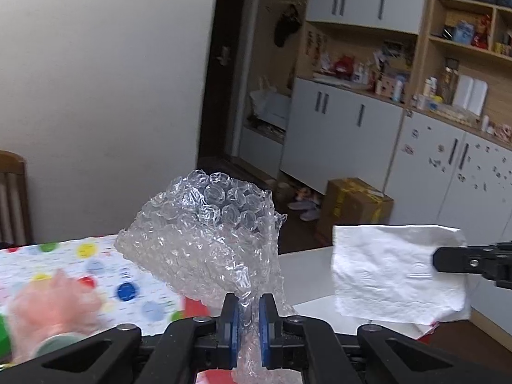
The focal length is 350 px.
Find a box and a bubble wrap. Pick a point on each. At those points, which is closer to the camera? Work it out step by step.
Box: pixel (349, 202), depth ≈ 195.1 cm
Bubble wrap: pixel (206, 235), depth ≈ 15.0 cm
Compare the depths: 15.0 < 195.1
Answer: bubble wrap
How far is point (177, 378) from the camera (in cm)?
6.9
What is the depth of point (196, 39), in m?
1.22
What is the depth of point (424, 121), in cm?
174.4
